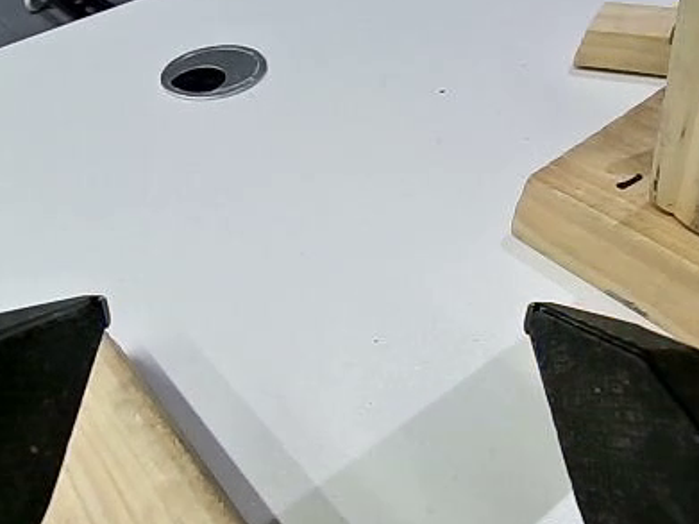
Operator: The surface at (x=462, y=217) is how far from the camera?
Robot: About 8.6 inches from the camera.
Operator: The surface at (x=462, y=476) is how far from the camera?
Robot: About 5.9 inches from the camera.
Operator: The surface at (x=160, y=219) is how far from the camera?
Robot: About 8.9 inches from the camera.
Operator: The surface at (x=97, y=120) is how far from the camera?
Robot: About 11.0 inches from the camera.
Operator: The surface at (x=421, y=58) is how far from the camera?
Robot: About 12.0 inches from the camera.
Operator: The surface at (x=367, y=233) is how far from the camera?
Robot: About 8.4 inches from the camera.
